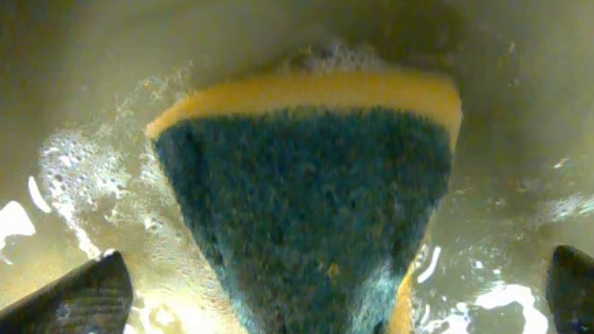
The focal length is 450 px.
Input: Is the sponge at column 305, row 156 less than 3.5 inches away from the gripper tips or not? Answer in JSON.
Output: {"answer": true}
